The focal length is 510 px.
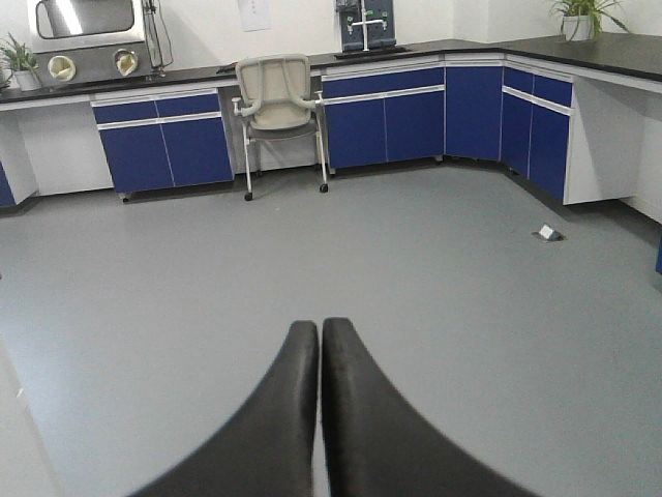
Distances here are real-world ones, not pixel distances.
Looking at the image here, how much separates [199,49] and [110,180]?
3.734ft

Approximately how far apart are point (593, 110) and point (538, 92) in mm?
346

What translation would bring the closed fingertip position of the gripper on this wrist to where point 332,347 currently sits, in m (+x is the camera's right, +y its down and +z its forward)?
(0.002, -0.006, -0.020)

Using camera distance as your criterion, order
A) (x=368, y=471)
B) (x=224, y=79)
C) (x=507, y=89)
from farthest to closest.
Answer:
1. (x=224, y=79)
2. (x=507, y=89)
3. (x=368, y=471)

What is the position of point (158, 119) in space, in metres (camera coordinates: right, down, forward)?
(-1.010, -0.657, 3.183)

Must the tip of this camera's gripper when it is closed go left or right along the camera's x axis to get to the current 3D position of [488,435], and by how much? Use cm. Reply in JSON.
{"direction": "right", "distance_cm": 43.4}

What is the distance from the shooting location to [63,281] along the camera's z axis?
2.41 m

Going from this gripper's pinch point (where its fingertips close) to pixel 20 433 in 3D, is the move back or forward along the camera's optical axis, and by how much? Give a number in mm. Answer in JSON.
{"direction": "forward", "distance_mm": 703}

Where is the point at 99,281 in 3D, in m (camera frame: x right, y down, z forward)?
(-1.026, 0.261, 2.372)

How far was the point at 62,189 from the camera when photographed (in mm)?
3635

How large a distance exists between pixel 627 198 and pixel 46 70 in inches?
131.84

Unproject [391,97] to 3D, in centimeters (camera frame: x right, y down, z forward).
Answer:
(45.1, -81.1, 325.0)

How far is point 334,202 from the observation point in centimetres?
299.7

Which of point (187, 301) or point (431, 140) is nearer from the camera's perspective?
point (187, 301)

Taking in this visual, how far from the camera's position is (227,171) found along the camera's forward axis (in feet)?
10.99

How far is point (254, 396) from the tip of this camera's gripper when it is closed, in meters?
0.04

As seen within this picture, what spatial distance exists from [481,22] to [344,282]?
2068mm

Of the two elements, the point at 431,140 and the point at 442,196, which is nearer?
the point at 442,196

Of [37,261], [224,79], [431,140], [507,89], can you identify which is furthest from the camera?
[431,140]

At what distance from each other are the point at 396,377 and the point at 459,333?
0.30 meters

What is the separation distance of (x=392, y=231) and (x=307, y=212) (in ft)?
1.88

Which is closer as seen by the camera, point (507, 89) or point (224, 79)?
point (507, 89)

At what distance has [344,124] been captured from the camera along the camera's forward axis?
10.811 feet

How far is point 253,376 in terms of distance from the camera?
1.63 meters

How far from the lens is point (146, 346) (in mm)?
1851

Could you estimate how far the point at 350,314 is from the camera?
1897 millimetres

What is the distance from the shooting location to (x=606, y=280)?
1.93 metres
